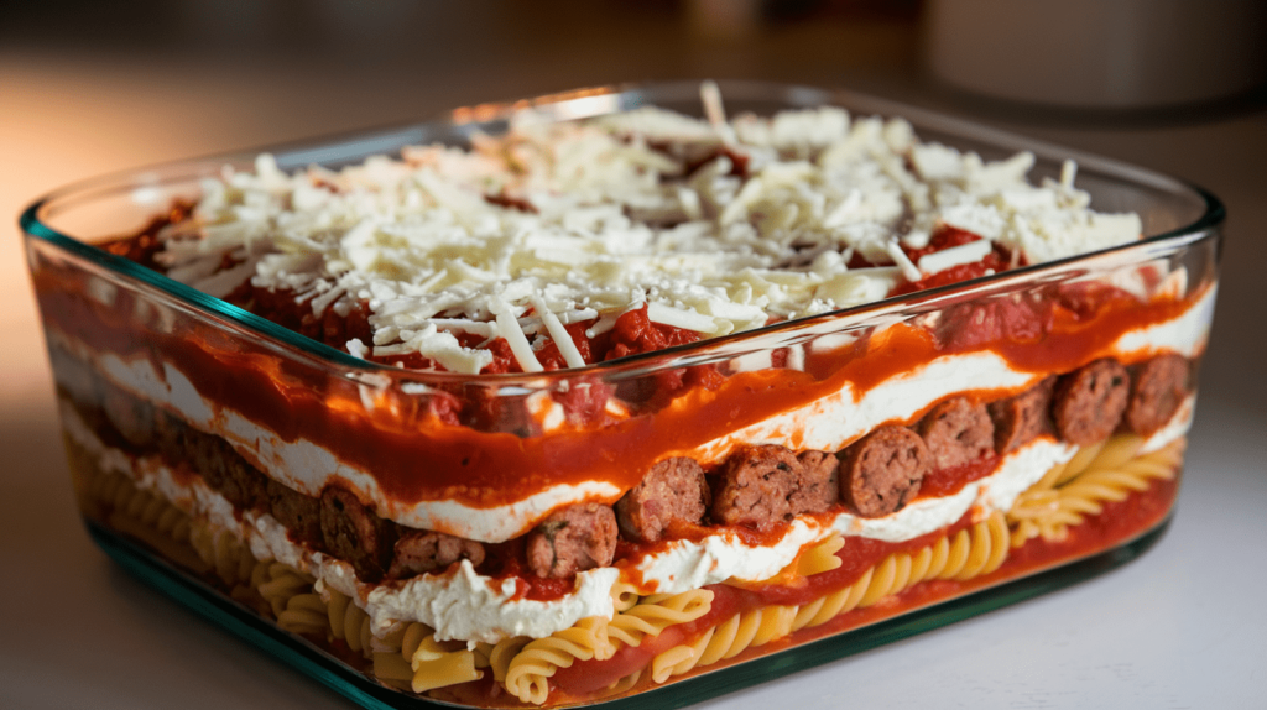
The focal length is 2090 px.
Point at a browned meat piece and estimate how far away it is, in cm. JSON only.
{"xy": [665, 500], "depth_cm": 45.6}
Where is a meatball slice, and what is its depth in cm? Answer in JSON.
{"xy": [431, 553], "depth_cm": 45.0}
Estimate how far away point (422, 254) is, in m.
0.540
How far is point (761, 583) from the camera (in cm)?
47.6
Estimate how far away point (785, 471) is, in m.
0.469
